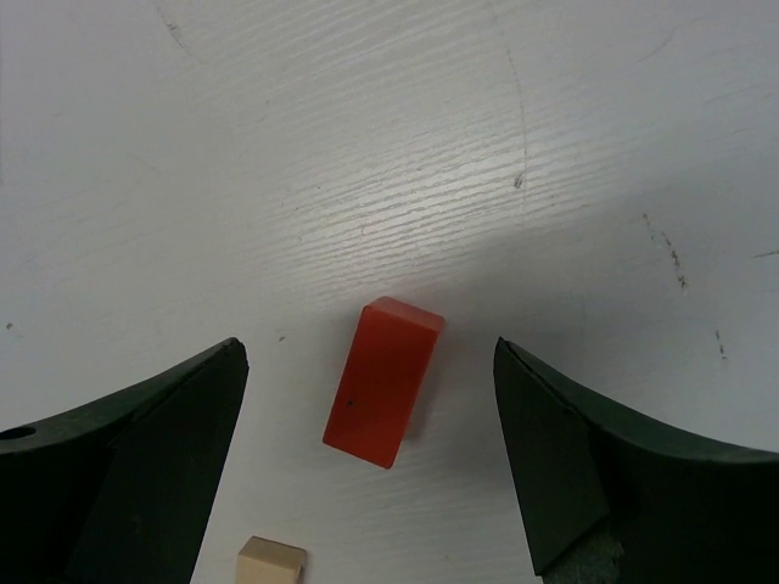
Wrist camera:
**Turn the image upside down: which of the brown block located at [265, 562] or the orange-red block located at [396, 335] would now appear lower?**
The orange-red block.

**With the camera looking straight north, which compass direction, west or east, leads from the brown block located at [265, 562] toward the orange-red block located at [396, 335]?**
East.

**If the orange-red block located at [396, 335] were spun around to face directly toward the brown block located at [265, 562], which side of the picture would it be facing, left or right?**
Left.

